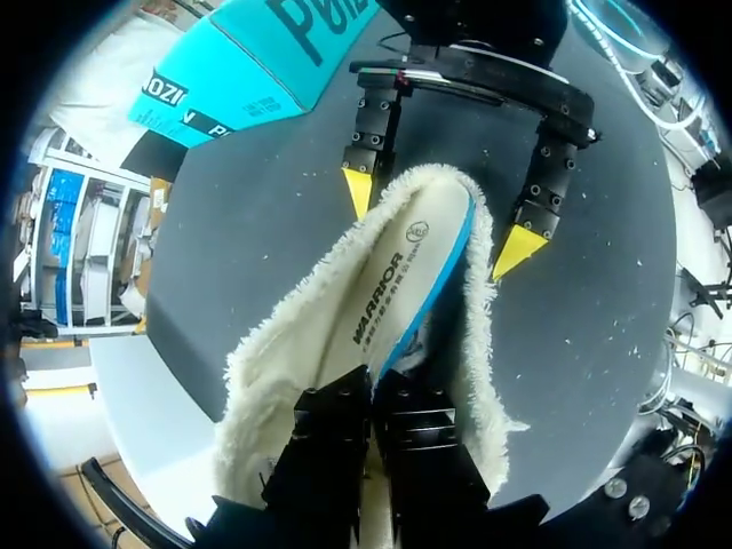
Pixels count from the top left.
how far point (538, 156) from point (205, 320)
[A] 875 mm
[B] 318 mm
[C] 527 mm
B
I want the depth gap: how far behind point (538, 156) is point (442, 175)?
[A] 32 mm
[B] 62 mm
A
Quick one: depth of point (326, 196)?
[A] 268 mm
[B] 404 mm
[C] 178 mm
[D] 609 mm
C
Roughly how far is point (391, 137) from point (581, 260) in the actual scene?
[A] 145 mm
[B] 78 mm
A
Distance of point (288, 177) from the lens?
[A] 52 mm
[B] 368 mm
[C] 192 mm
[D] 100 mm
C
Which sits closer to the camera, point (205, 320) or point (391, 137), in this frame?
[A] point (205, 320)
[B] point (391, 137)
B
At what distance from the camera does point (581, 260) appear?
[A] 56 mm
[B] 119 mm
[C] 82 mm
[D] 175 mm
B
